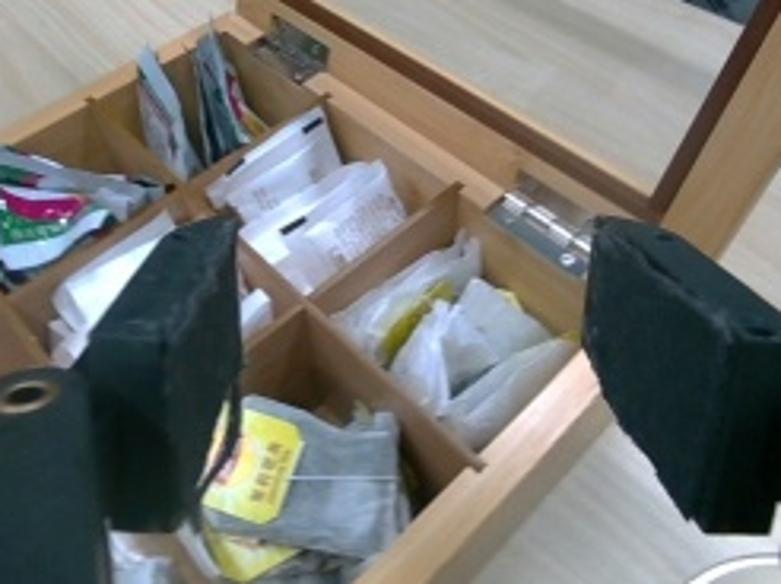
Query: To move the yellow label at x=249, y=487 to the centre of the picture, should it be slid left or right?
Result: right
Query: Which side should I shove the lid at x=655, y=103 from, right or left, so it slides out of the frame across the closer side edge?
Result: left
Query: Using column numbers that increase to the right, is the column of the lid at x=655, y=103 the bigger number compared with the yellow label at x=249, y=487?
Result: yes
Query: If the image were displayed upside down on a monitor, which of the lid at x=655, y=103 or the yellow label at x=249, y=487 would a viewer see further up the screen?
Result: the yellow label
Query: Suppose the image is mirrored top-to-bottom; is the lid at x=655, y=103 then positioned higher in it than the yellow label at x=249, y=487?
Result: no
